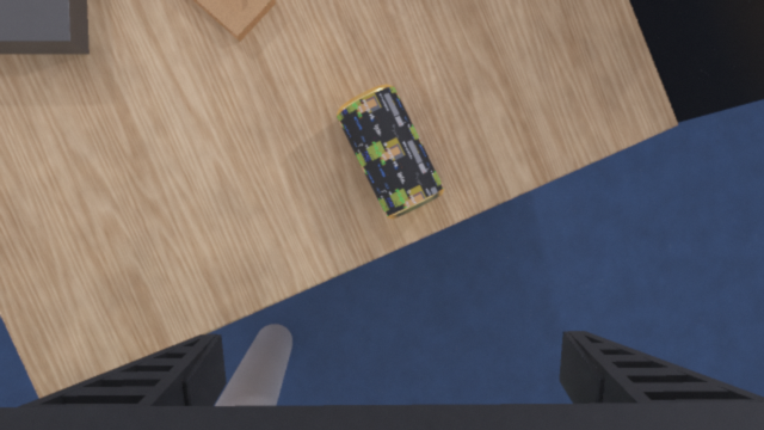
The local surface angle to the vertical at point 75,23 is 1 degree.
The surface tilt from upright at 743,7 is 0 degrees.
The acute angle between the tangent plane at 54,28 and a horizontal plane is 0 degrees.
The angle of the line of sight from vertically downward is 7 degrees.
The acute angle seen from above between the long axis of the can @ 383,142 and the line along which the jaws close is 64 degrees.
